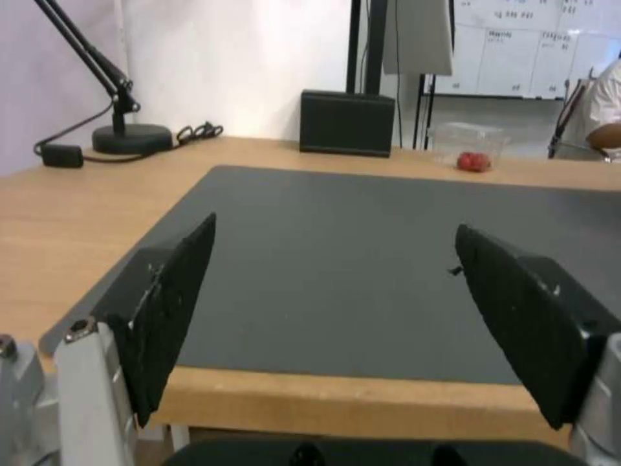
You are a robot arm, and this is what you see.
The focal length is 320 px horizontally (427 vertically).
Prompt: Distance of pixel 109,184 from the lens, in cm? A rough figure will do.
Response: 45 cm

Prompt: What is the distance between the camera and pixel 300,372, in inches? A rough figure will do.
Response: 8 in

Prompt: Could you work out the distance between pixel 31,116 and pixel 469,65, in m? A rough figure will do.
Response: 2.95 m

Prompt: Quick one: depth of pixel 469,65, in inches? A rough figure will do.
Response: 106 in

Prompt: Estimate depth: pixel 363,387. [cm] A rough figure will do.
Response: 19 cm

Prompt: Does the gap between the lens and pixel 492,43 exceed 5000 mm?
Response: no

